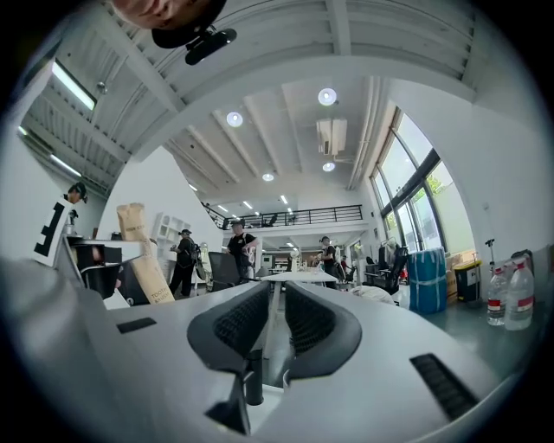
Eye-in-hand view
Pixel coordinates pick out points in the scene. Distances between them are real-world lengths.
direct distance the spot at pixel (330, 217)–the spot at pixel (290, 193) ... 2.47 metres
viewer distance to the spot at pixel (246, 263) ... 2.24 metres
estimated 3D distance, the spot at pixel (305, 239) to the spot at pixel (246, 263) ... 5.30 metres
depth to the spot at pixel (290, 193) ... 7.02 metres
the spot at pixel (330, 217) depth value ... 6.05 metres
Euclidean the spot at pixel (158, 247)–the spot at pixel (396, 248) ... 6.31 metres
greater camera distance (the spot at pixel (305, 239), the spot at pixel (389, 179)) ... the spot at pixel (305, 239)
